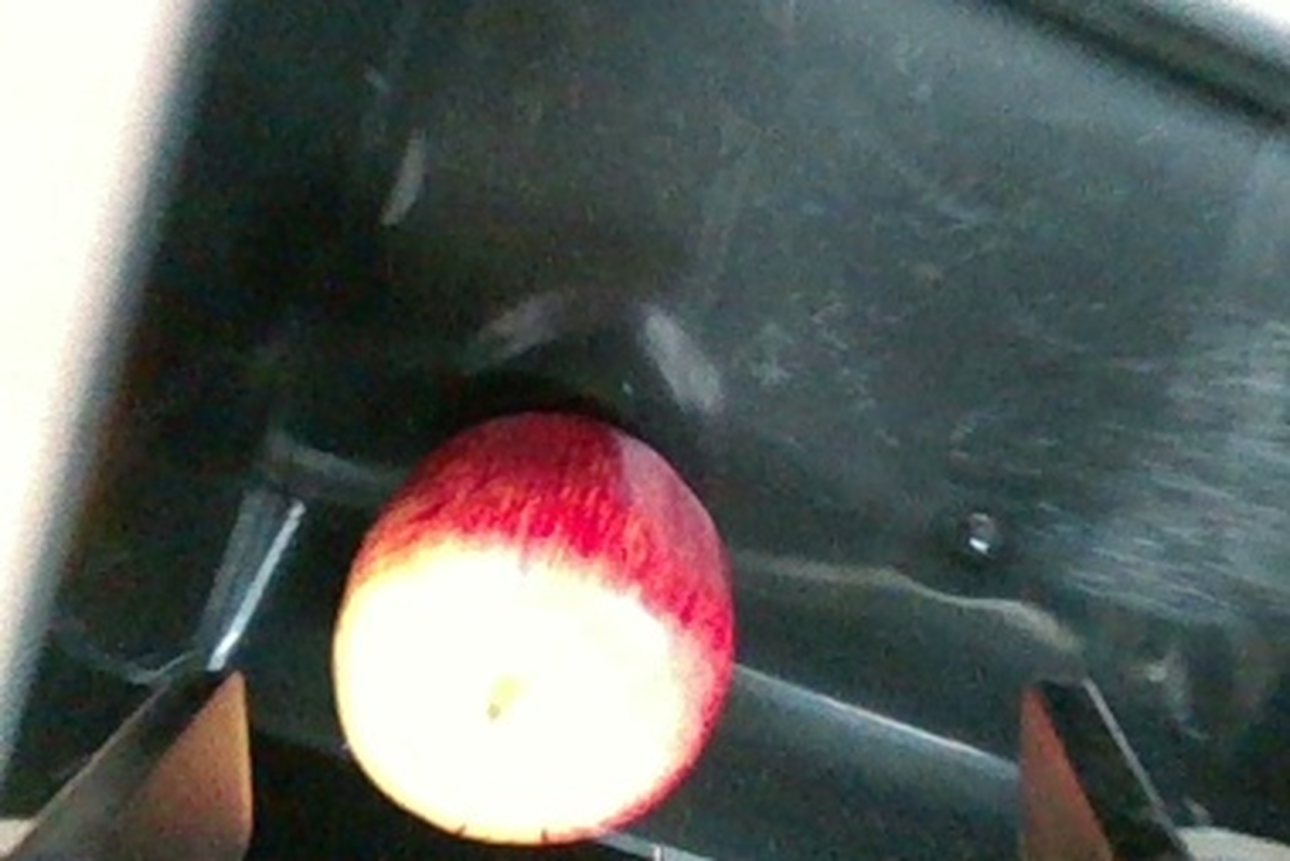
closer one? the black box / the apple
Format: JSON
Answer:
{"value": "apple"}
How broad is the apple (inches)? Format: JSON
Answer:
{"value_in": 2.8}
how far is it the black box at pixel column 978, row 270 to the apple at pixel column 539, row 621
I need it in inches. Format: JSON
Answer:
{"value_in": 4.4}
